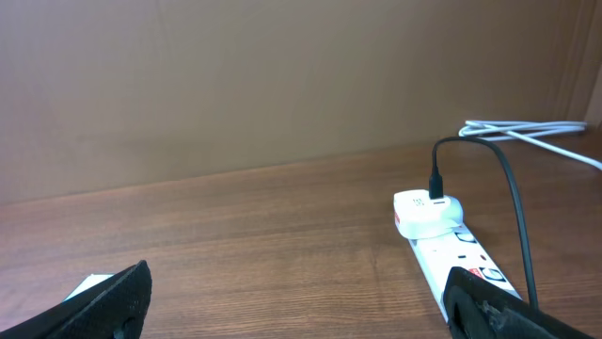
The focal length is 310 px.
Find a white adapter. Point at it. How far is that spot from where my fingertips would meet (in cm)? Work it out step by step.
Where the fingertips would meet: pixel (297, 280), depth: about 9.5 cm
White adapter: pixel (429, 219), depth: about 32.1 cm
Ahead = object depth - fingertip depth = 32.1 - 9.5 = 22.6 cm
Right of the fingertips: about 13.9 cm
Down from the fingertips: about 1.9 cm
Distance = sqrt(ahead^2 + right^2 + down^2) = sqrt(22.6^2 + 13.9^2 + 1.9^2) = 26.6 cm
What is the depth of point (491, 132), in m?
0.584
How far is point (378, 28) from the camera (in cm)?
53.0
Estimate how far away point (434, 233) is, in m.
0.327
